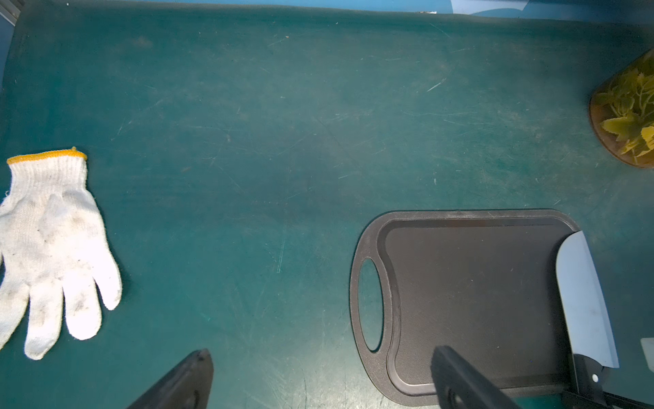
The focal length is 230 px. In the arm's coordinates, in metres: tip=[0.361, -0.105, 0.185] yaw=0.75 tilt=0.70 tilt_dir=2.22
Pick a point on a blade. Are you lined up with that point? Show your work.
Blade: pixel (582, 297)
Where the gripper would land if lowered straight down: (311, 299)
Gap right in the picture: about 0.337 m
Gap up in the picture: about -0.002 m
Picture right, in the arm's axes = (cos(yaw), sin(yaw)) = (cos(0.75), sin(0.75)) = (0.732, 0.682)
Picture up, in the arm's axes = (-sin(yaw), cos(yaw)) = (-0.682, 0.732)
Move = gap right * picture right + gap up * picture up = 0.337 * (0.732, 0.682) + (-0.002) * (-0.682, 0.732) = (0.248, 0.228) m
New position = tip + move = (0.361, -0.105) + (0.248, 0.228) = (0.609, 0.123) m
Length of the move = sqrt(0.248^2 + 0.228^2) = 0.337 m
Lined up (within 0.02 m)? 0.337 >= 0.02, so no
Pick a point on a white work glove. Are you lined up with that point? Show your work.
White work glove: pixel (58, 257)
Where the gripper would land if lowered straight down: (311, 299)
Gap right in the picture: about -0.270 m
Gap up in the picture: about 0.046 m
Picture right, in the arm's axes = (cos(yaw), sin(yaw)) = (cos(0.75), sin(0.75)) = (0.732, 0.682)
Picture up, in the arm's axes = (-sin(yaw), cos(yaw)) = (-0.682, 0.732)
Move = gap right * picture right + gap up * picture up = -0.270 * (0.732, 0.682) + 0.046 * (-0.682, 0.732) = (-0.229, -0.150) m
New position = tip + move = (0.361, -0.105) + (-0.229, -0.150) = (0.132, -0.255) m
Length of the move = sqrt((-0.229)^2 + (-0.150)^2) = 0.274 m
Lined up (within 0.02 m)? 0.274 >= 0.02, so no
